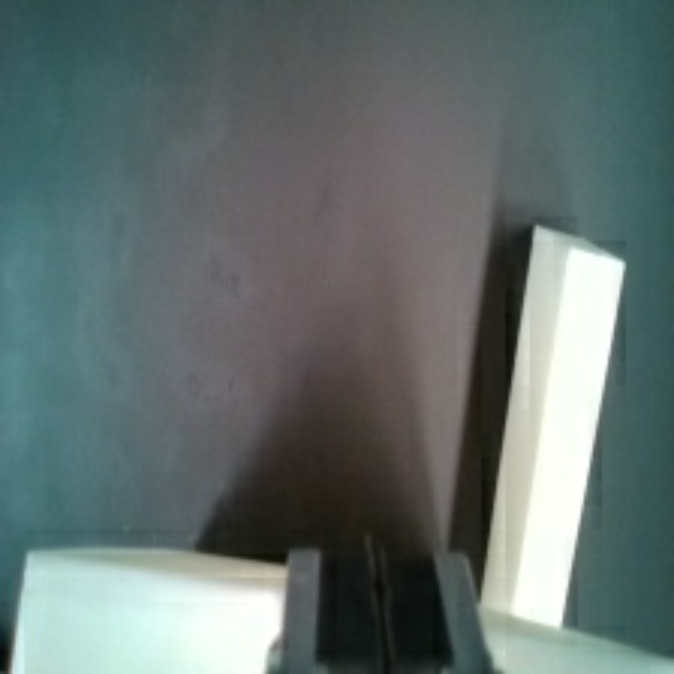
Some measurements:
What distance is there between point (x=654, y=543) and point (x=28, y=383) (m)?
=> 0.279
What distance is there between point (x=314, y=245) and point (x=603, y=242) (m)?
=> 0.120
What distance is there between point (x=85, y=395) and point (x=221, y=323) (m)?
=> 0.059
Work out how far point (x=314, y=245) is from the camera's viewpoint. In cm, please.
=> 19.4
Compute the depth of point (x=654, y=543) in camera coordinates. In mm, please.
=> 220
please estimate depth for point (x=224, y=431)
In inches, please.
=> 8.0
